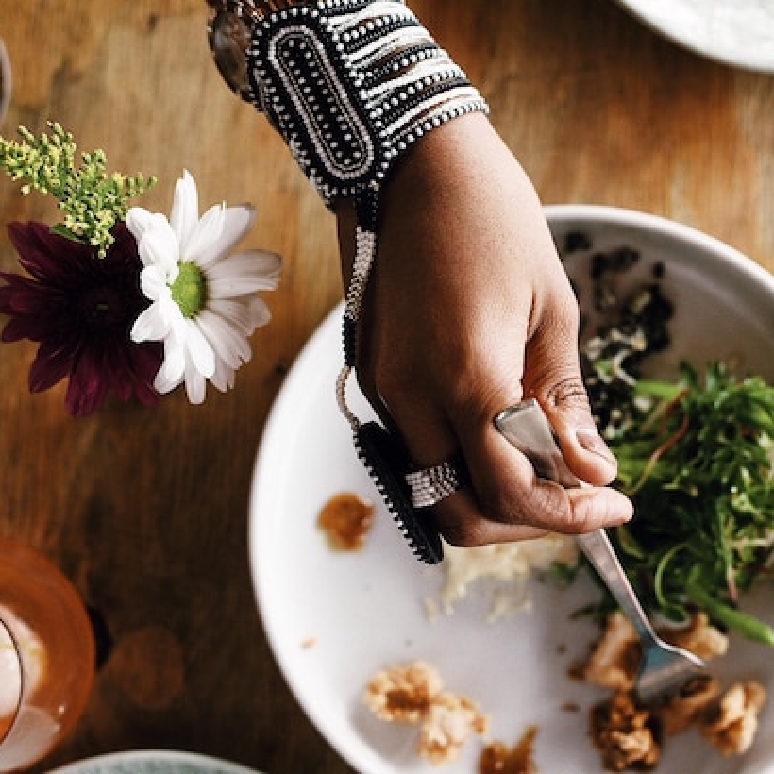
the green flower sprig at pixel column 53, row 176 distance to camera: 52 cm
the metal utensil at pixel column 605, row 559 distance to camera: 62 cm
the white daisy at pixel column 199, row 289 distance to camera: 57 cm
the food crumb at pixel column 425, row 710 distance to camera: 68 cm
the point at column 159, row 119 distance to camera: 69 cm
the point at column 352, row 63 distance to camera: 57 cm
